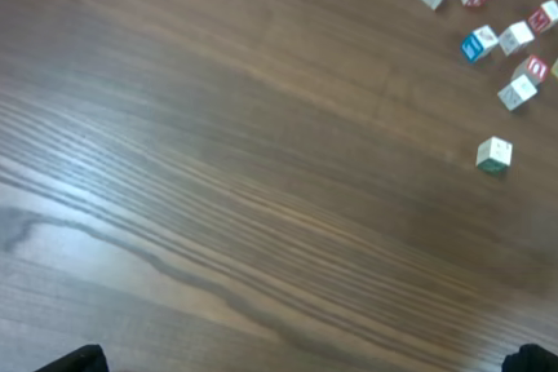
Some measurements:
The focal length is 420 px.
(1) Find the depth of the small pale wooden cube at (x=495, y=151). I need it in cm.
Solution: 51.1
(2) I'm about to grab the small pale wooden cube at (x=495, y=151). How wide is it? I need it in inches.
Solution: 1.5
